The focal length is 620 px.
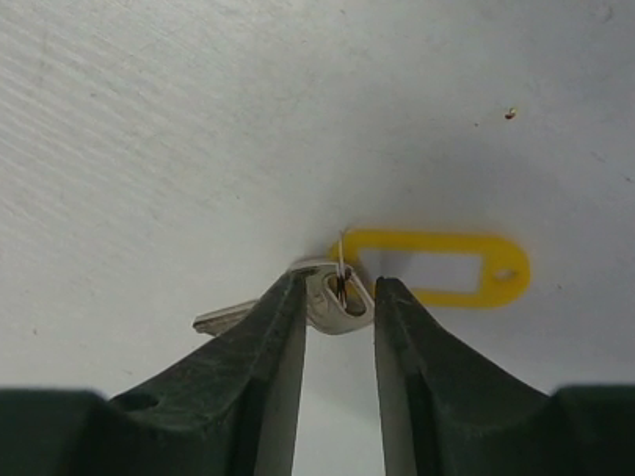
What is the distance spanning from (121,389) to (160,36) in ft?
0.386

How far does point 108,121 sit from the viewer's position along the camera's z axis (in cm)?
14.1

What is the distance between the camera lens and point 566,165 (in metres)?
0.129

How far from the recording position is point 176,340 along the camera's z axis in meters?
0.182

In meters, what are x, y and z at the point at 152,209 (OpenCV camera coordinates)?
(-0.040, -0.007, 0.154)

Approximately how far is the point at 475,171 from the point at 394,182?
0.018 m

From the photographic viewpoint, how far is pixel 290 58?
125mm

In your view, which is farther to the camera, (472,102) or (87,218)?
(87,218)

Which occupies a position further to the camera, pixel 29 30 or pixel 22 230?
pixel 22 230

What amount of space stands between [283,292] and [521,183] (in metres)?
0.057

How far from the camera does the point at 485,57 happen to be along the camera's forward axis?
11.8 centimetres

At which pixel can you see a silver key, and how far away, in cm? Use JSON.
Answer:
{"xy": [330, 301], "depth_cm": 15.9}

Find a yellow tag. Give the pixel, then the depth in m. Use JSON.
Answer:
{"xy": [438, 270], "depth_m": 0.150}

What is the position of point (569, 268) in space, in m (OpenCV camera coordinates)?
(0.060, 0.007, 0.145)

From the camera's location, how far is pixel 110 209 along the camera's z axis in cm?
15.6

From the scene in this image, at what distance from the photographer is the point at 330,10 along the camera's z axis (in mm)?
118

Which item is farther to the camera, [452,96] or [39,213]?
[39,213]

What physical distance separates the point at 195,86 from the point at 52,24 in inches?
1.24

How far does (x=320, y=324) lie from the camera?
0.541ft
